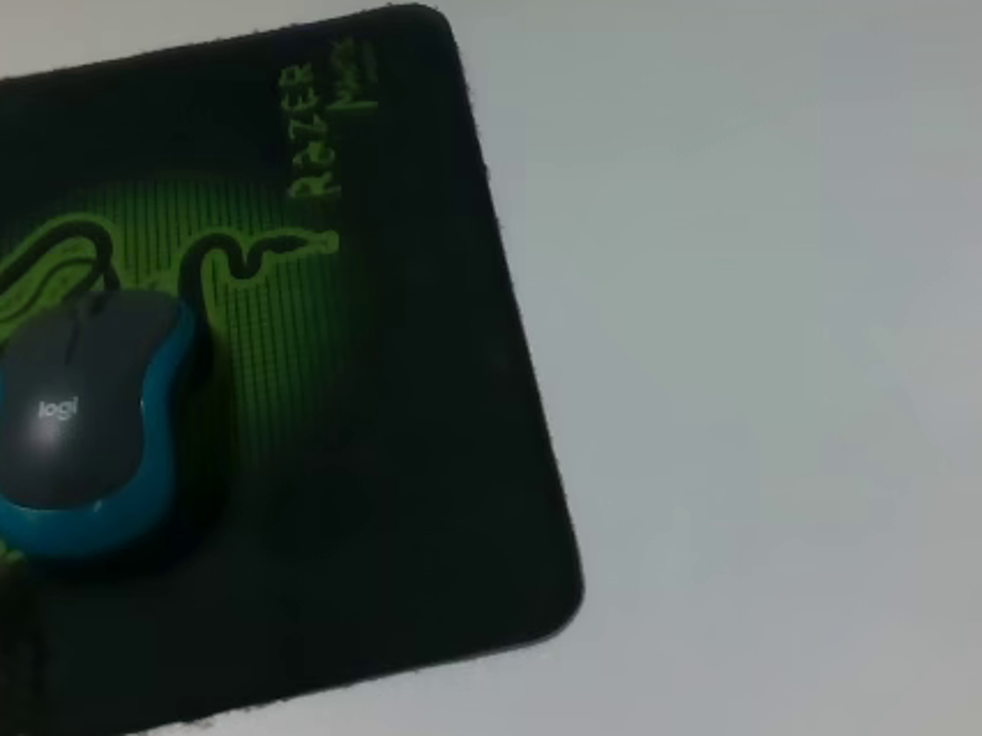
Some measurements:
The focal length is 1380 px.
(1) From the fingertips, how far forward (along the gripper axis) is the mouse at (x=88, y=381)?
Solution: 26.4 centimeters
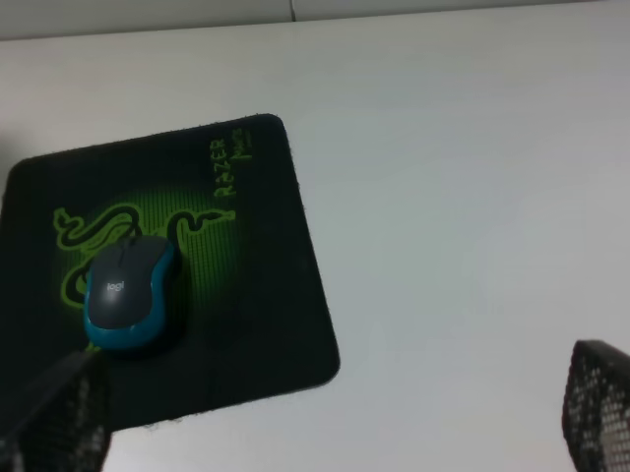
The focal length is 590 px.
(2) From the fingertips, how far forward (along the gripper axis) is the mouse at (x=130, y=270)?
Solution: 26.7 centimeters
